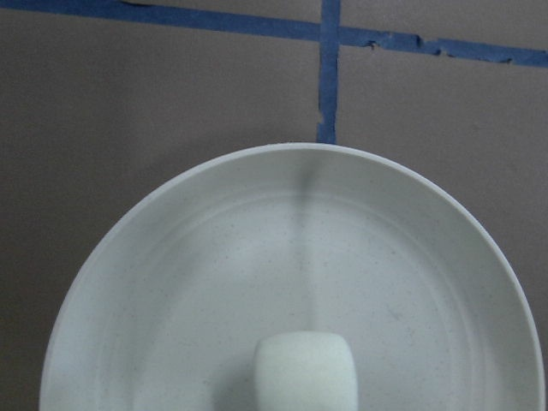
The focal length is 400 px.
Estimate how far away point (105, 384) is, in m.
0.159
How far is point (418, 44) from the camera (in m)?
0.204
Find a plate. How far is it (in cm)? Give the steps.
Pixel: (269, 240)
Edge pixels: (77, 276), (515, 276)
Apparent size = 515 − 77 = 438 px
Physical size ≈ 17.7 cm
Depth = focal length × physical size ÷ apparent size = 400 × 17.7 ÷ 438 = 16.2 cm
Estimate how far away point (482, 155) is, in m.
0.202
